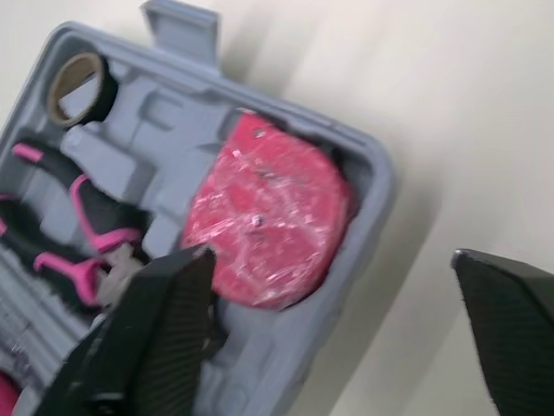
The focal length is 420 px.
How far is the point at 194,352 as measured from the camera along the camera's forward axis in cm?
8.4

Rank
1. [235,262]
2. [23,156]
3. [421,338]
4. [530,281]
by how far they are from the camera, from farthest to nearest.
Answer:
[23,156]
[235,262]
[421,338]
[530,281]

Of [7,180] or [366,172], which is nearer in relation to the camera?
[366,172]

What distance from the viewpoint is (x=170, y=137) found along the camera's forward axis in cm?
17.7

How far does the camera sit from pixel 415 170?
12.7 cm

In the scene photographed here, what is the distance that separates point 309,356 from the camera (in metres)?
0.12

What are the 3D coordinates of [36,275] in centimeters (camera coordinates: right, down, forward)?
(-10.9, 3.1, 19.5)

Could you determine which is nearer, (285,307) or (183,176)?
(285,307)

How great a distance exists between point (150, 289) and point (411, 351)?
0.08 metres

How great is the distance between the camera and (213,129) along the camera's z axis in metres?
0.17

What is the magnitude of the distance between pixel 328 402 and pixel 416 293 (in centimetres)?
4.4

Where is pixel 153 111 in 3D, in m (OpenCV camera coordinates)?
(-0.053, -0.041, 0.186)

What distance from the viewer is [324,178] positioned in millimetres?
127

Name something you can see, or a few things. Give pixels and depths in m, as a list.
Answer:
- tape measure [267, 221]: 0.134 m

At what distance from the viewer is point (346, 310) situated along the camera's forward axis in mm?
131

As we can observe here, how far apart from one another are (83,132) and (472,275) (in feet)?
0.59

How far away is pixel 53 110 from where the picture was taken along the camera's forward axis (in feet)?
0.72

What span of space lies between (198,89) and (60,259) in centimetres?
9.5
